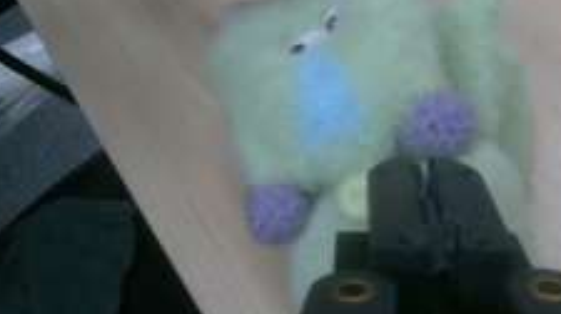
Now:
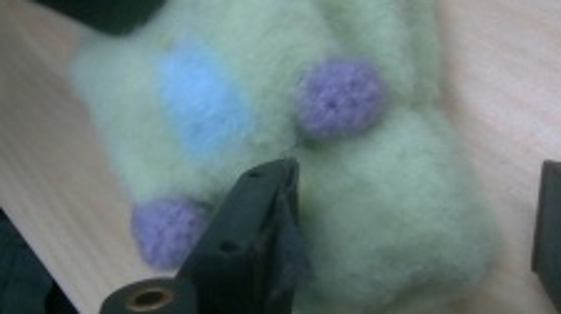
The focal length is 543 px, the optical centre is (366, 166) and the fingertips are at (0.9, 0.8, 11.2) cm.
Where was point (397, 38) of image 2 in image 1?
[490, 89]
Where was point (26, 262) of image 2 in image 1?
[107, 240]
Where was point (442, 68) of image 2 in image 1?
[522, 121]
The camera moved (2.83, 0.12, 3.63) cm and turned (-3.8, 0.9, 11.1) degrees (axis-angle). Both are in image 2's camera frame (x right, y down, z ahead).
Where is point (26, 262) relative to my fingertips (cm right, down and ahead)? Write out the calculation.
Same point in image 1: (107, 240)
Lens distortion: small
Corrected for the turn = (107, 240) rotated by (3.8, -0.9, -11.1) degrees = (115, 253)
Shift in x = 115 - 26 = 89 px
Pixels from centre = 115 - 366 = -251 px
Depth = (focal length * move right - pixels from centre * move ahead) / shift = (543 * 2.83 - (-251) * 3.63) / 89 = (1536.69 - (-911.13)) / 89 = 2447.82 / 89 = 27.5 cm
Right of the camera ~ -17.4 cm
Down from the camera ~ 5.0 cm
Offset = (right, down, depth) - fingertips = (-17.4, 5.0, 27.5) - (0.9, 0.8, 11.2) = (-18.3, 4.2, 16.3) cm
Is that point where the fingertips would close? no
